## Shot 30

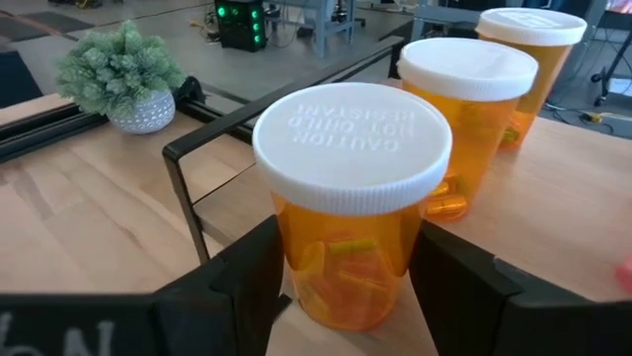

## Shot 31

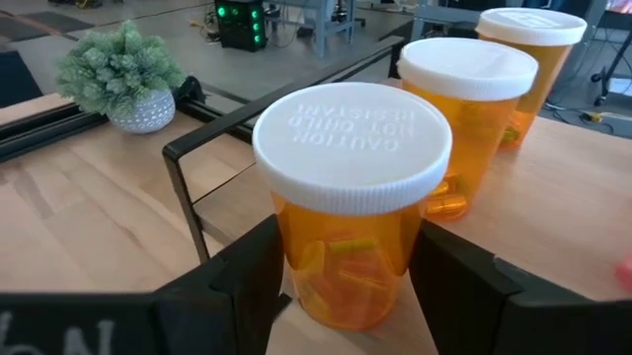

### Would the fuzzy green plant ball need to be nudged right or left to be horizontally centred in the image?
right

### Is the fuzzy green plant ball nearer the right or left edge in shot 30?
left

